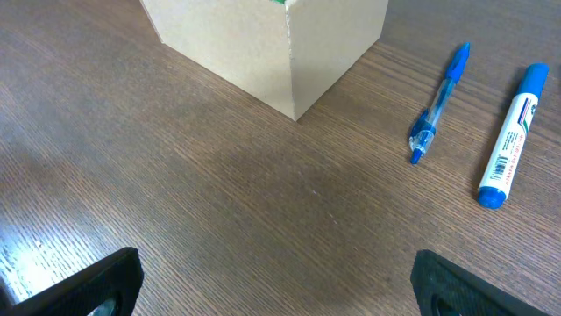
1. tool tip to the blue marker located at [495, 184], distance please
6.4 in
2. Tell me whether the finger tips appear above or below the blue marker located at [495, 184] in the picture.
below
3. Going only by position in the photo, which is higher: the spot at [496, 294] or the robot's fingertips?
the robot's fingertips
